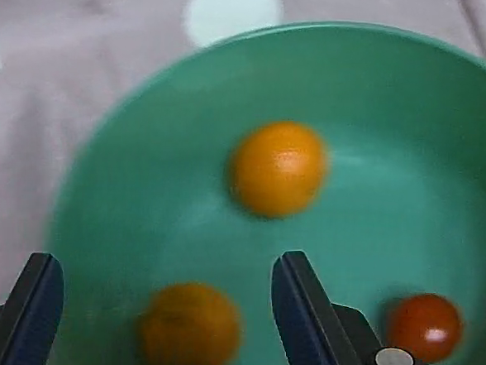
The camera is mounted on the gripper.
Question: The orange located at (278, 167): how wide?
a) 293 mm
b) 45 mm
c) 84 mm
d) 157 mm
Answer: b

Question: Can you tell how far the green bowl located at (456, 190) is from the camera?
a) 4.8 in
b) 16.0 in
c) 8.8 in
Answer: c

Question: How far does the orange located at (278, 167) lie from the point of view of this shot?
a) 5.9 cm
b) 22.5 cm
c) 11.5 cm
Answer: b

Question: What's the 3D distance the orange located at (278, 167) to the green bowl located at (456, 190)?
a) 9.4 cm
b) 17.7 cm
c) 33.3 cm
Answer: a

